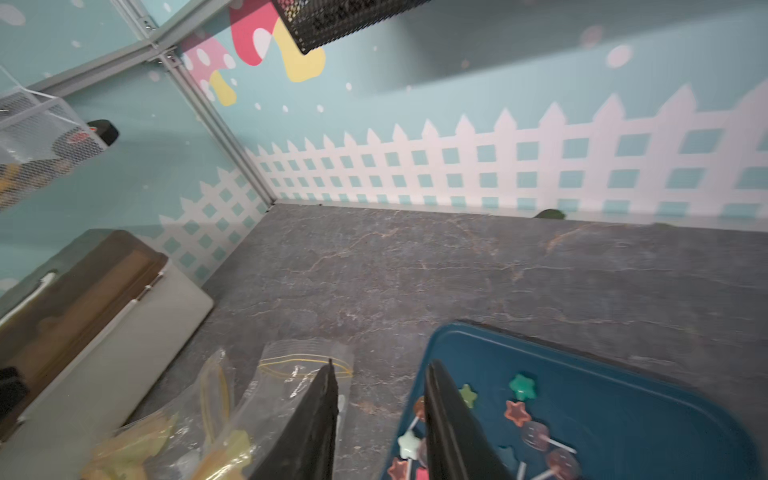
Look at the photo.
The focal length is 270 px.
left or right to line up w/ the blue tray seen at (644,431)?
right
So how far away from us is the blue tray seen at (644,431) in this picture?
around 0.242 meters
